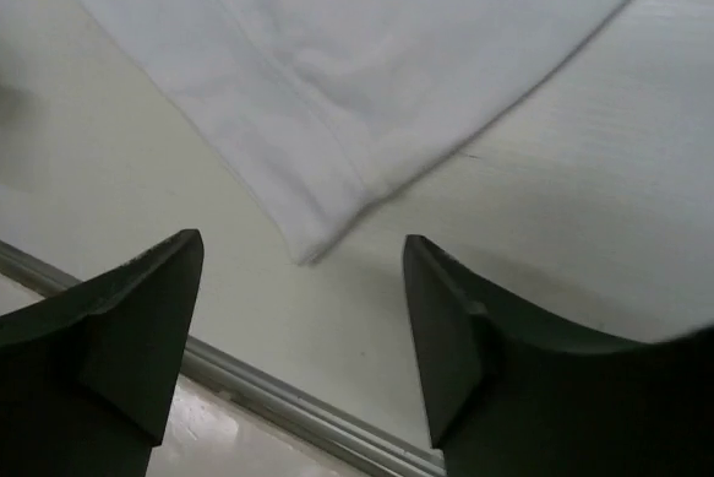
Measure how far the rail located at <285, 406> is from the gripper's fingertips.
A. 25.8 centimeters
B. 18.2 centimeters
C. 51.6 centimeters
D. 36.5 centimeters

B.

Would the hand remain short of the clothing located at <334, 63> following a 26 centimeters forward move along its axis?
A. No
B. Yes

A.

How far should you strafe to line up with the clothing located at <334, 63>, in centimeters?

Right 1.1 centimeters.

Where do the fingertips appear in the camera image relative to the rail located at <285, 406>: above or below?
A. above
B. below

A.

